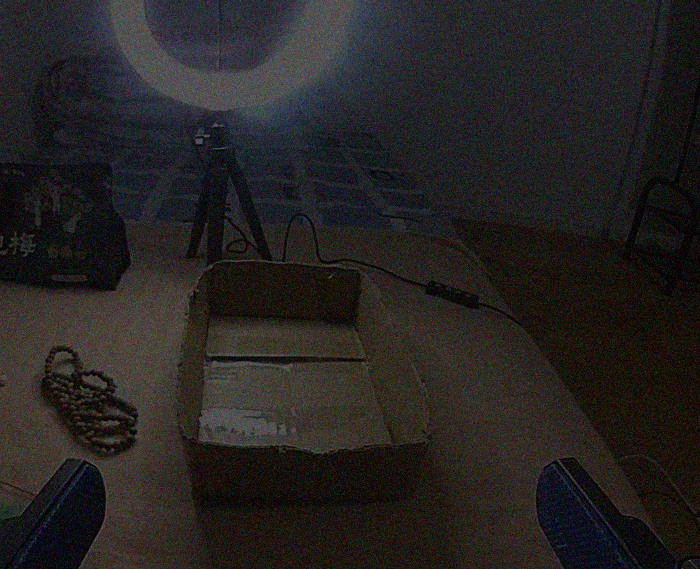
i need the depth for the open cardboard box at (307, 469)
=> 310 mm
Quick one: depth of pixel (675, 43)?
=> 1734 mm
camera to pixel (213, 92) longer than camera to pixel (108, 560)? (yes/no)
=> yes
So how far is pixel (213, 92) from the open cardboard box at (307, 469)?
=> 408 mm
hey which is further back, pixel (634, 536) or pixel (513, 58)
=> pixel (513, 58)
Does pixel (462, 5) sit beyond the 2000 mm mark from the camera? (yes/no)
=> no
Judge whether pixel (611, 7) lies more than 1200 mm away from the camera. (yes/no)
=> yes
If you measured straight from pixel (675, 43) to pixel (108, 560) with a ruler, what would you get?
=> 2478 mm
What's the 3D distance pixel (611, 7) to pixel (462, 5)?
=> 655 mm
